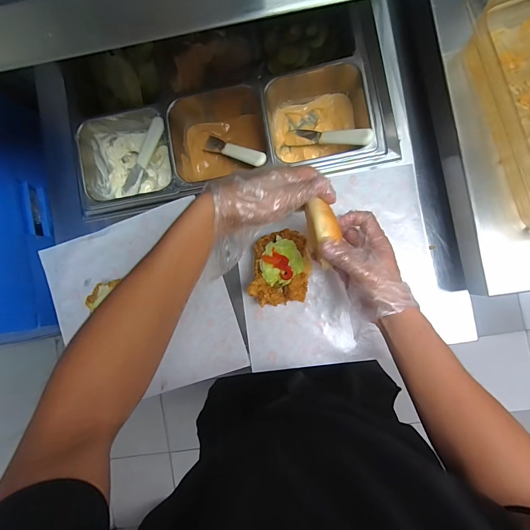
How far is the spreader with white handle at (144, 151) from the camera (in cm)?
58.7
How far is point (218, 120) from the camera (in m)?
0.519
